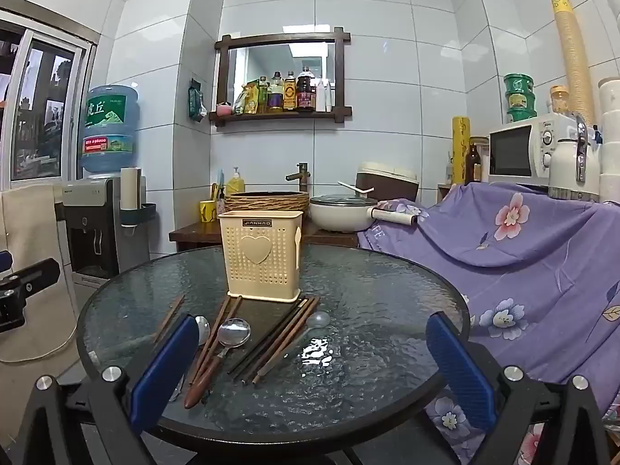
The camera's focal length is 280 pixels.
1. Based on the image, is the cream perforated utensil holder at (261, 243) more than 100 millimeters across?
Yes.
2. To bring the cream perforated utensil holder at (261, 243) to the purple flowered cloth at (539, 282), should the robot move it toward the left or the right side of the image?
Right.
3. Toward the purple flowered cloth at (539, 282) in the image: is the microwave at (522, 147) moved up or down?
Down.
